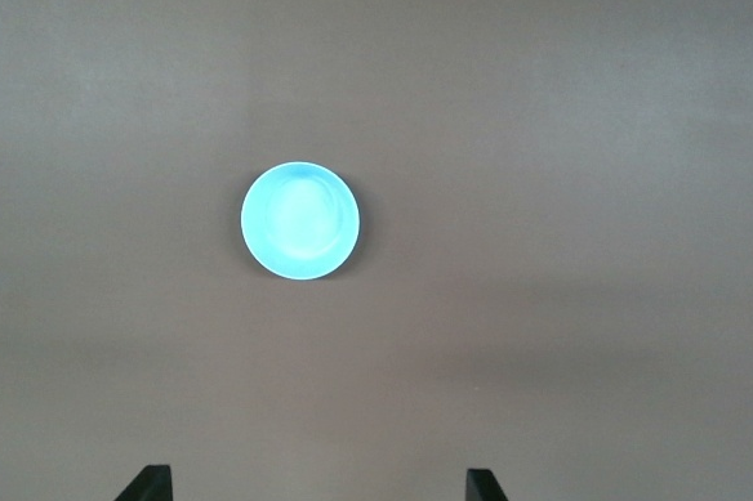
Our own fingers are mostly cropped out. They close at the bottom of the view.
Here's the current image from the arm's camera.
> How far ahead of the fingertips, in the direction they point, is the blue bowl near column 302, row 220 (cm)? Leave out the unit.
40.1
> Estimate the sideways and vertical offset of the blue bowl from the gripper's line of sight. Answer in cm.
4.5 to the left / 9.9 up
